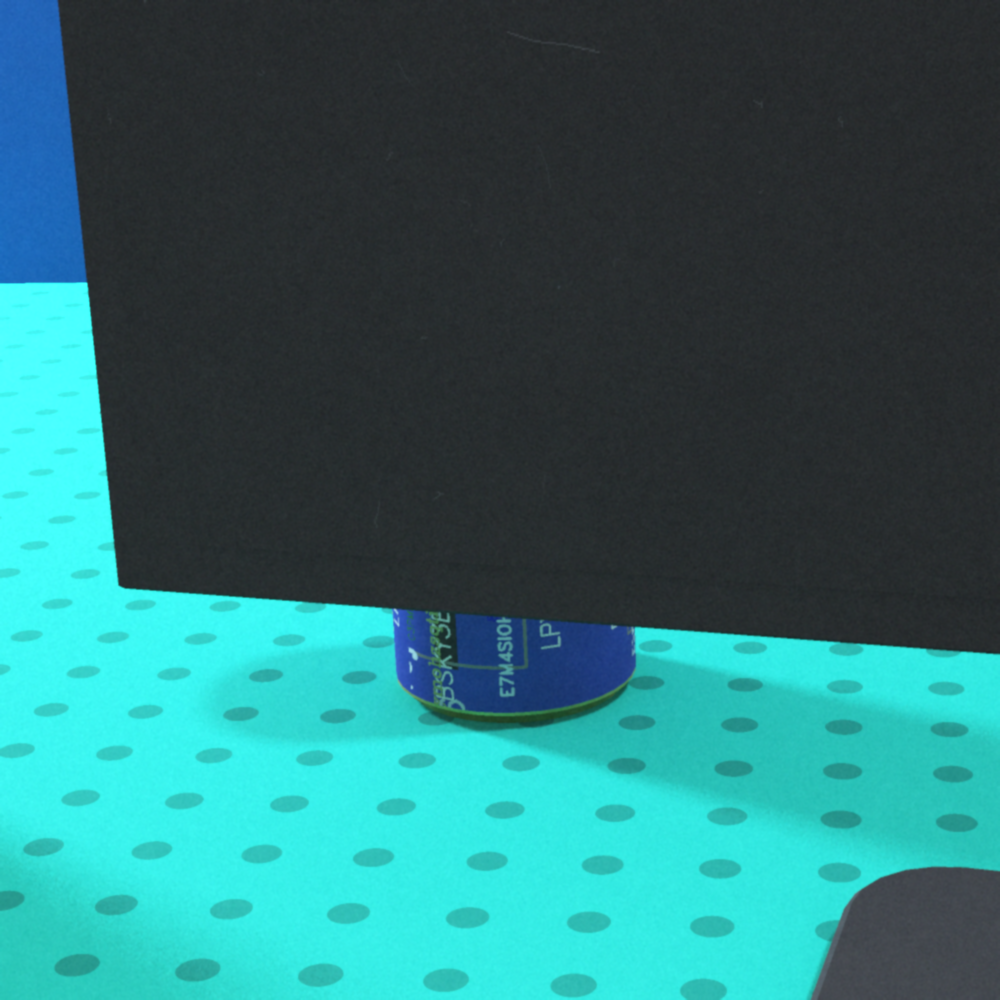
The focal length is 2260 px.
(1) Guess how far pixel 866,923 is from the lens.
A) 115 cm
B) 253 cm
C) 52 cm
Solution: C
(2) Give me the range from the camera to pixel 382,122.
A) 22 cm
B) 11 cm
C) 44 cm
D) 90 cm
Solution: C
(3) For this image, is pixel 453,662 less than 100 cm away from the camera?
A) No
B) Yes
Solution: B
(4) Pixel 123,486 and pixel 712,295: distance?
A) 9 cm
B) 14 cm
C) 6 cm
Solution: B
(5) From this vantage point, how far off is pixel 712,295?
A) 43 cm
B) 24 cm
Solution: A
(6) depth from camera for pixel 690,495
A) 45 cm
B) 14 cm
C) 25 cm
Solution: A
